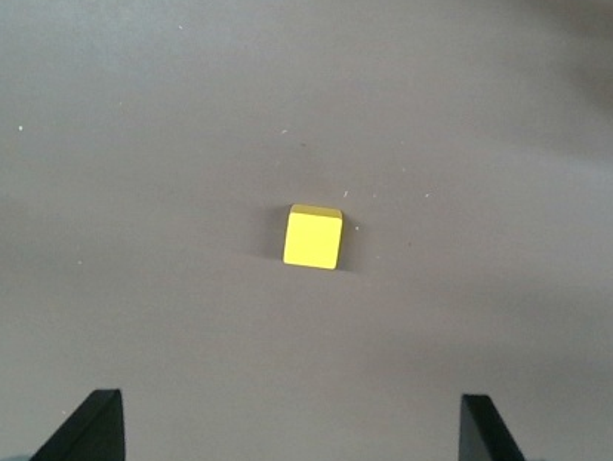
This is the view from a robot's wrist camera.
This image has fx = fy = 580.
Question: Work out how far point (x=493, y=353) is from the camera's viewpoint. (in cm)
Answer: Point (x=493, y=353) lies at roughly 59.9 cm from the camera.

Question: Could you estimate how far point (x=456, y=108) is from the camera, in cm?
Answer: The range from the camera to point (x=456, y=108) is 54.8 cm.

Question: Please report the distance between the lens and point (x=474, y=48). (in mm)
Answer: Point (x=474, y=48) is at a depth of 534 mm.

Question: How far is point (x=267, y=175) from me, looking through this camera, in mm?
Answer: Measured from the camera, point (x=267, y=175) is 575 mm away.

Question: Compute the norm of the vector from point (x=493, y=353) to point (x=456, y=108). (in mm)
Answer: From point (x=493, y=353) to point (x=456, y=108) it is 258 mm.

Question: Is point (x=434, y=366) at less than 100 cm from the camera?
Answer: Yes

